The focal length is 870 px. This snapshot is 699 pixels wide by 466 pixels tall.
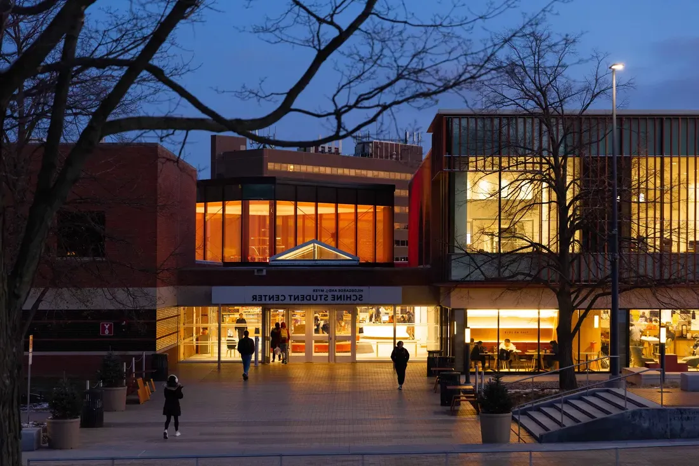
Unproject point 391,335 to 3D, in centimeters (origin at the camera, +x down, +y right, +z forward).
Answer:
(440, 179, 3747)

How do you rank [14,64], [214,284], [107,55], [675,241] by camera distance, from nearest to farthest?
[14,64] < [107,55] < [675,241] < [214,284]

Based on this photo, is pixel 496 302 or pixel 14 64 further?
pixel 496 302

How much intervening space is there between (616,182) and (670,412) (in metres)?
6.91

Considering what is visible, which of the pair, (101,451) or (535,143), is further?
(535,143)

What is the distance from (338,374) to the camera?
108 ft

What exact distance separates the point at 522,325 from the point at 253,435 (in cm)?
1509

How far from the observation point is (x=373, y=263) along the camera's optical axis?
4416cm

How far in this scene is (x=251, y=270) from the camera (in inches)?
1420

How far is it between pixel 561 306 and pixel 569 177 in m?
7.90

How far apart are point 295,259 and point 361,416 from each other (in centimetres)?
1549

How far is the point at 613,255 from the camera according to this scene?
22.9m

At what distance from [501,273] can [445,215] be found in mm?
3649

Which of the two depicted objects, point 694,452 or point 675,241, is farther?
point 675,241

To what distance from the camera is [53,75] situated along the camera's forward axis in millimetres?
13039

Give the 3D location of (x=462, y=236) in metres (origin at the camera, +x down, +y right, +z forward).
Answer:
(0.12, 4.10, 31.62)

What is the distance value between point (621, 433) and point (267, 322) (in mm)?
20856

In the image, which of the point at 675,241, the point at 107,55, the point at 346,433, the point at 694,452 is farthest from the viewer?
the point at 675,241

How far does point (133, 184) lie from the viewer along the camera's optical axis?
30953mm

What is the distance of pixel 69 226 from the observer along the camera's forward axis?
66.2 feet

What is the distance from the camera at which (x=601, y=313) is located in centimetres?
3200

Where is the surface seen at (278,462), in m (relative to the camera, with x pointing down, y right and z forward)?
(4.33, -1.35, 16.42)

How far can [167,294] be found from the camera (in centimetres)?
3412
